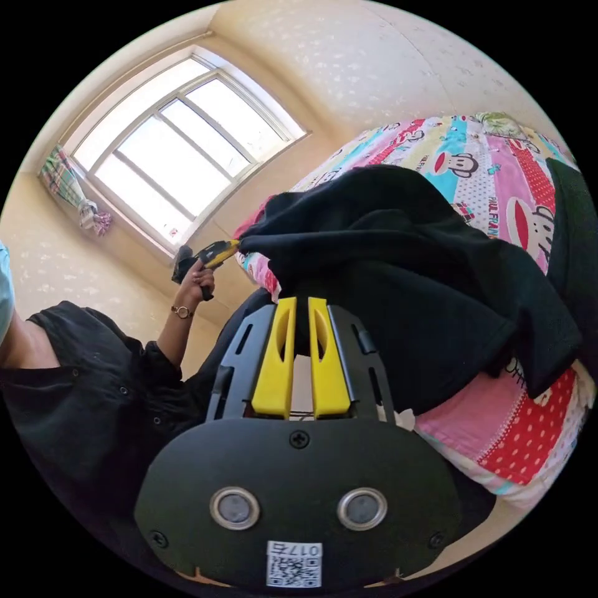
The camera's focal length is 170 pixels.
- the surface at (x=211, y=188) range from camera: 145 cm
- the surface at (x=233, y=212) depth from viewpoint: 152 cm
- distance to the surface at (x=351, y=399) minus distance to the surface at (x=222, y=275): -161 cm
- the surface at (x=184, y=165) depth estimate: 120 cm
